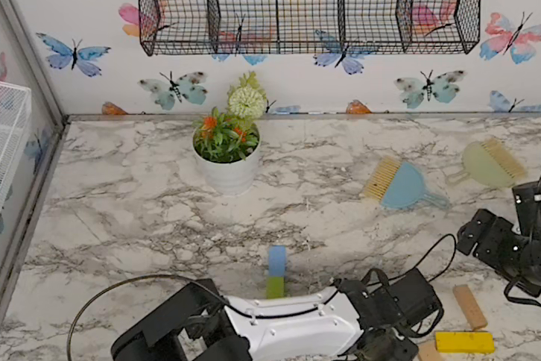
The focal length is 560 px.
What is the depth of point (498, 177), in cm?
112.7
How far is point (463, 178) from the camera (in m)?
1.13
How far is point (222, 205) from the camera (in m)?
1.08
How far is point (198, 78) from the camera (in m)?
1.20
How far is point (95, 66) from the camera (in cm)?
117.3
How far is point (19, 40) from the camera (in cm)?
108.1
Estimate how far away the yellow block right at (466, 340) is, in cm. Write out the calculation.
Real span ≈ 9.5 cm
Edge pixels: (436, 340), (495, 340)
Span in the image = 495 - 436 = 59 px
Depth = focal length × real span / span in the image = 560 × 9.5 / 59 = 90.2 cm
